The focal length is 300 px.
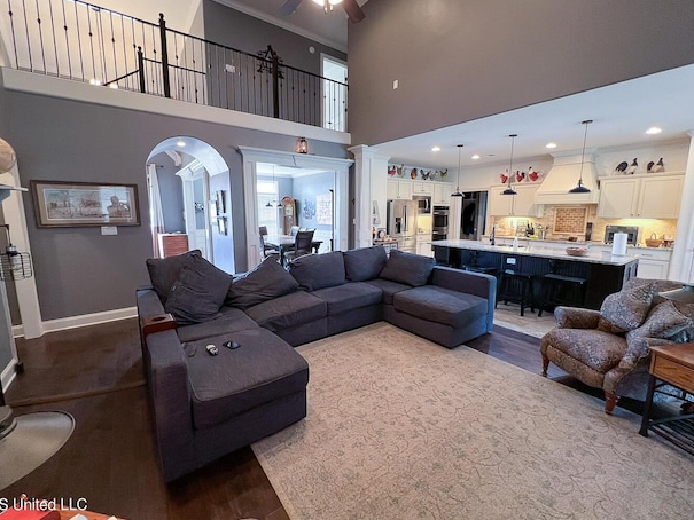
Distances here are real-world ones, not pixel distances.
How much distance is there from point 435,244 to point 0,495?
5.68 metres

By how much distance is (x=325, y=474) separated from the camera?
167 centimetres

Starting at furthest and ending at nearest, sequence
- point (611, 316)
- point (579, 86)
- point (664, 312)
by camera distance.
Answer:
point (579, 86) → point (611, 316) → point (664, 312)

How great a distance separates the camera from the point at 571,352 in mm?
2425

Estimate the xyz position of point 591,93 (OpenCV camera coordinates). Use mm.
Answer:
(2555, -1752, 3124)

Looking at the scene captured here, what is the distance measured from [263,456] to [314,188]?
26.3ft

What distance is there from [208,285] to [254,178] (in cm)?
258

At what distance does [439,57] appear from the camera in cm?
424

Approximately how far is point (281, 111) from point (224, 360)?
5772 millimetres

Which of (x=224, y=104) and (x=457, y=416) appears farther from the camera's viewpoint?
(x=224, y=104)

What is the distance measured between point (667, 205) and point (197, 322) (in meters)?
7.52

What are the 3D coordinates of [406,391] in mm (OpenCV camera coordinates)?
(477, 1057, 2426)

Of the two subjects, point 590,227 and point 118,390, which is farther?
point 590,227

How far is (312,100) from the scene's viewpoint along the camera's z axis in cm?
659

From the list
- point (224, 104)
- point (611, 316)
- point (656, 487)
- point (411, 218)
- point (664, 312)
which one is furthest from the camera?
point (411, 218)

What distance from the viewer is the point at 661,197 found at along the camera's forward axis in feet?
17.4

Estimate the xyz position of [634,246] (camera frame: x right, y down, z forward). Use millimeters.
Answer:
(5417, -255, 5694)

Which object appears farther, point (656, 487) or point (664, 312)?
point (664, 312)

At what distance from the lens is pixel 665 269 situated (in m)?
5.22

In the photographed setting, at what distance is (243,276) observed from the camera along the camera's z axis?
3.30 metres

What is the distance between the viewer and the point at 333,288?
3.82 metres

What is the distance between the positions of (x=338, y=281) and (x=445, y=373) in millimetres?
1772

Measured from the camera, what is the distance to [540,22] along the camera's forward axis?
324cm
